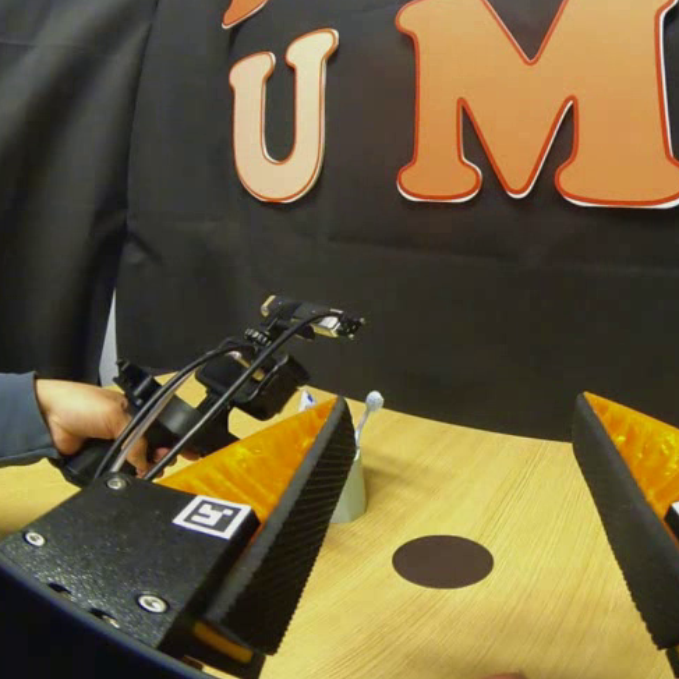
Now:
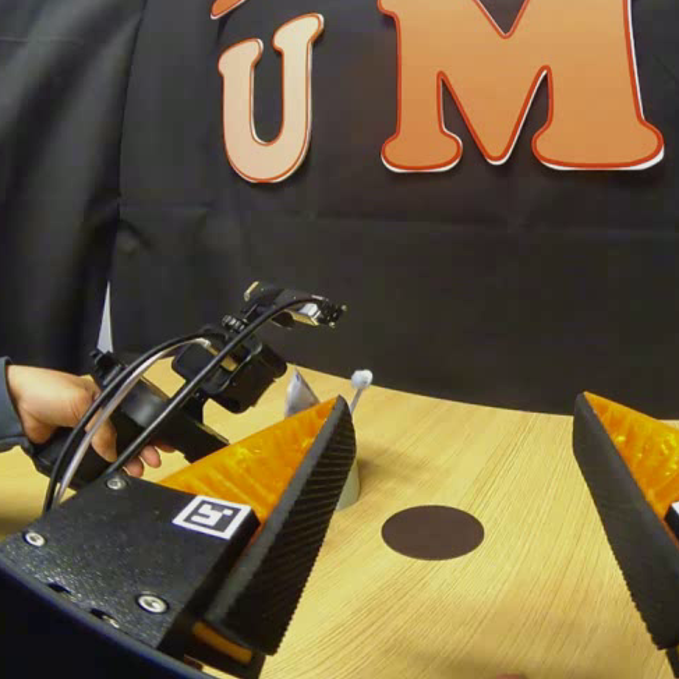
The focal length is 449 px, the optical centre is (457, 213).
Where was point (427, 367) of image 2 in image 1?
[439, 392]
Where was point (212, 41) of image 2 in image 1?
[223, 52]
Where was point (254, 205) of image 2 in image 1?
[264, 224]
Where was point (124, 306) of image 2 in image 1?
[130, 321]
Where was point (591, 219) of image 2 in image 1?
[613, 255]
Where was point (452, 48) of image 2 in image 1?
[473, 72]
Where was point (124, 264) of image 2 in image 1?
[131, 278]
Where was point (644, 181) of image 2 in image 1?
[668, 219]
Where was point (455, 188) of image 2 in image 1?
[472, 219]
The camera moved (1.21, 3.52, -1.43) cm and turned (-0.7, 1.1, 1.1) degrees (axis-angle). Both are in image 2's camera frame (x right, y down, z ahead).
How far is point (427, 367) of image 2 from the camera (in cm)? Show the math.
Same point in image 1: (439, 392)
Lens distortion: too large to triangulate
Estimated depth ≈ 63.5 cm
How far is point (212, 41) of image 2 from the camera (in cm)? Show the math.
Same point in image 1: (223, 52)
Lens distortion: too large to triangulate
Estimated depth ≈ 80.1 cm
